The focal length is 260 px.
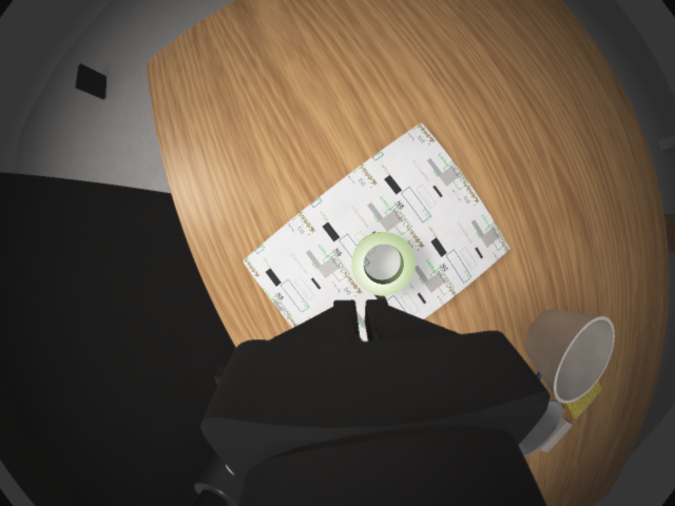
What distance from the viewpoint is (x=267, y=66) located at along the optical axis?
0.219 metres

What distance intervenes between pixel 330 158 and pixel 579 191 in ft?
0.941

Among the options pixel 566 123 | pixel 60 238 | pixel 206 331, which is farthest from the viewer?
pixel 206 331

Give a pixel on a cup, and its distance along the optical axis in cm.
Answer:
[581,356], 17.1 cm

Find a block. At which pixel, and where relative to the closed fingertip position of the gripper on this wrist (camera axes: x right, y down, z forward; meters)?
[557,435], offset (0.312, 0.242, 0.093)

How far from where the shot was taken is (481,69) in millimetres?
196

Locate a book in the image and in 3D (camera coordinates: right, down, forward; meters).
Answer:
(375, 201), at (0.032, -0.043, 0.212)

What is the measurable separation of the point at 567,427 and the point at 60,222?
0.953 m

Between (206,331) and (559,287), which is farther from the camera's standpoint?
(206,331)

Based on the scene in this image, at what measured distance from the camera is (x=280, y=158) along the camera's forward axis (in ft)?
0.745

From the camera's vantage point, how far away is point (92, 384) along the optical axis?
0.256 m

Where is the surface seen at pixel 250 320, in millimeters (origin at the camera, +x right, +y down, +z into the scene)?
(-89, 69, 245)

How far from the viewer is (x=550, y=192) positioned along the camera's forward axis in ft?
0.659

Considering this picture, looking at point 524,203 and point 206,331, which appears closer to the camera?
point 524,203

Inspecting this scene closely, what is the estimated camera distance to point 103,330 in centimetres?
33.3

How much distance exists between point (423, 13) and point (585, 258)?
1.136ft

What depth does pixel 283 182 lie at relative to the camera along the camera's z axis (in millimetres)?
229

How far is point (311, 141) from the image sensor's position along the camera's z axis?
0.731ft

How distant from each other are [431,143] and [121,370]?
61.2 cm

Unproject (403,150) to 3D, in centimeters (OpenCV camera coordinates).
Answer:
(5.7, -8.9, 20.5)
